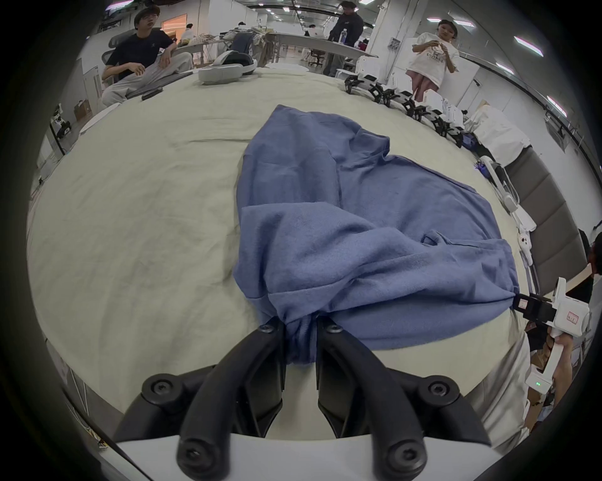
Seen from the camera, which is farther off, the surface at (x=421, y=119) or the surface at (x=423, y=355)?
A: the surface at (x=423, y=355)
B: the surface at (x=421, y=119)

B

Seen from the camera, which is farther off, the surface at (x=323, y=305) or the surface at (x=364, y=230)?
A: the surface at (x=323, y=305)
B: the surface at (x=364, y=230)

B

What is the direct line distance between the surface at (x=364, y=230) and the surface at (x=312, y=338)?
A: 4.0cm
B: 8.2cm

B

Checking: how far is the surface at (x=321, y=338) from my camera right now?
A: 33.4cm
B: 16.4cm
C: 8.0cm
D: 68.2cm

C

Find the distance between the surface at (x=312, y=338) and the camera.
A: 20.3cm
B: 2.3cm
C: 9.8cm
D: 4.8cm

C

Camera distance of the surface at (x=304, y=327)?
A: 9.8cm
B: 5.9cm
C: 27.2cm
D: 16.3cm

A

